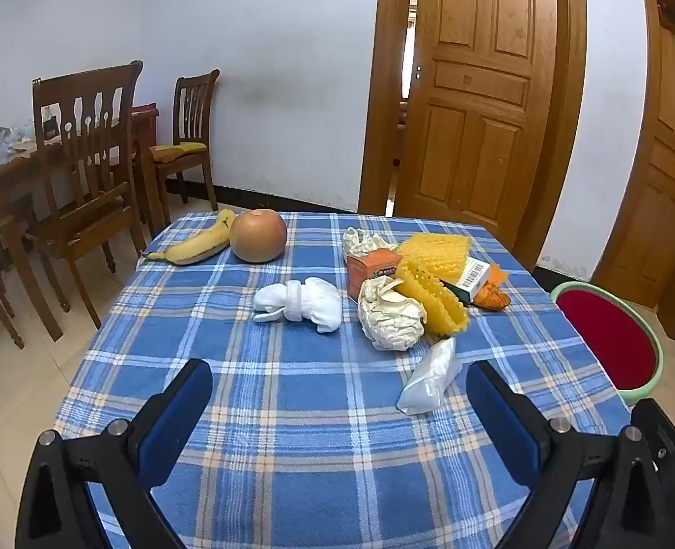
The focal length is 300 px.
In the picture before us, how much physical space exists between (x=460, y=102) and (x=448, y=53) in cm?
29.7

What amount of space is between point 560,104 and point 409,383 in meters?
1.451

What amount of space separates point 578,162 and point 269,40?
65.88 inches

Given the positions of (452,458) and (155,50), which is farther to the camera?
(155,50)

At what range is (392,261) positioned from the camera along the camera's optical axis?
0.296m

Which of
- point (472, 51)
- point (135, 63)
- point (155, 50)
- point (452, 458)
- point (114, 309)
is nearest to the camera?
point (452, 458)

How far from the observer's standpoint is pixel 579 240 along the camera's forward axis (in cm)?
113.2

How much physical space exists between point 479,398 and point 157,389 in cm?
23.5

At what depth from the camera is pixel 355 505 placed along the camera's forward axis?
152 mm

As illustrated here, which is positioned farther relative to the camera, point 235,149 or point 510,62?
point 235,149

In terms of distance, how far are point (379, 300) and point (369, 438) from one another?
115 millimetres

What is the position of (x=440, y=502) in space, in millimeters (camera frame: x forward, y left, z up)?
(151, -68, -153)

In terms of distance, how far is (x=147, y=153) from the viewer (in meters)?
1.058

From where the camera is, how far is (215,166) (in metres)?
1.814

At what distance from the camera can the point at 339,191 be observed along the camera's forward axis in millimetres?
1596

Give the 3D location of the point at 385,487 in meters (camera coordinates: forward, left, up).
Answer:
(0.162, -0.032, -0.142)

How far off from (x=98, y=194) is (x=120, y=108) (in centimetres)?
30.2

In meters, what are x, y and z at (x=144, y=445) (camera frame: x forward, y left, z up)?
(0.057, 0.050, -0.044)

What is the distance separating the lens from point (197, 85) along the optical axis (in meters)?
1.468

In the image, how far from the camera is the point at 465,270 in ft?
1.065

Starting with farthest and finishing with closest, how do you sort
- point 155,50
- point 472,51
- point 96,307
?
1. point 155,50
2. point 472,51
3. point 96,307

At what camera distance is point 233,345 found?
0.258 m

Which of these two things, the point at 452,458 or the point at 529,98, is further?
the point at 529,98
